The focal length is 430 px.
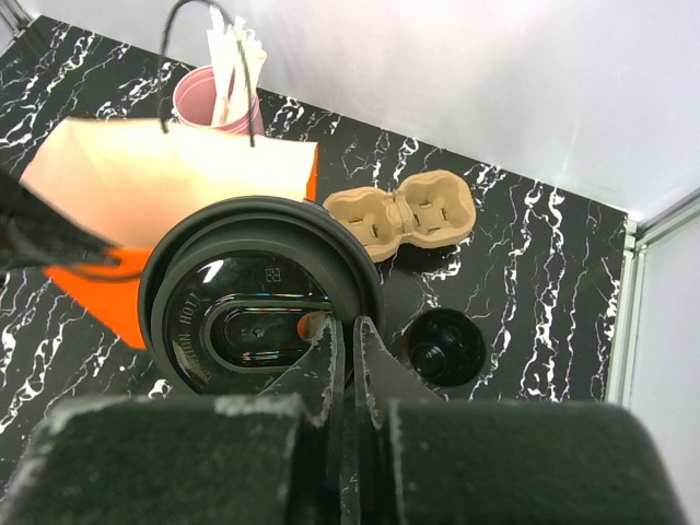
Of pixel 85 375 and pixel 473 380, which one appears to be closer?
pixel 473 380

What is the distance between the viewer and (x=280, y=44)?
2.131 ft

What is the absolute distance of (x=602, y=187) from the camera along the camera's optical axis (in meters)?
0.679

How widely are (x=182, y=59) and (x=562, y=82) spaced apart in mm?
627

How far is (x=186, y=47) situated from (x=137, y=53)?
0.112m

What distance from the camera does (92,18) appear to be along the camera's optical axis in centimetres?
74.3

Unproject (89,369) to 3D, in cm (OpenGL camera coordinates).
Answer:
(-34.9, -13.4, -55.8)

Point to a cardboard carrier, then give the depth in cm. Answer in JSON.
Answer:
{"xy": [399, 213], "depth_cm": 59.4}

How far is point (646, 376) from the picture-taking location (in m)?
0.584

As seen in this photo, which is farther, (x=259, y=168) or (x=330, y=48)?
(x=330, y=48)

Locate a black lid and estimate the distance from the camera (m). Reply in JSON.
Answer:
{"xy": [257, 301], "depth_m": 0.142}

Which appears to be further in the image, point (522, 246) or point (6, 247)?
point (522, 246)

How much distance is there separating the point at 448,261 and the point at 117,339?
48.1 centimetres

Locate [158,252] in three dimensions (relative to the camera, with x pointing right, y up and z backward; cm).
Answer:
(-6.6, 0.5, -14.4)

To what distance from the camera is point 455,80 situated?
600 mm

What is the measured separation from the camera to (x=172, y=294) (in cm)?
13.9

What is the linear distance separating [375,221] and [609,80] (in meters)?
0.344

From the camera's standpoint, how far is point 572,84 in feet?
1.773

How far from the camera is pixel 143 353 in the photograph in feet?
1.870
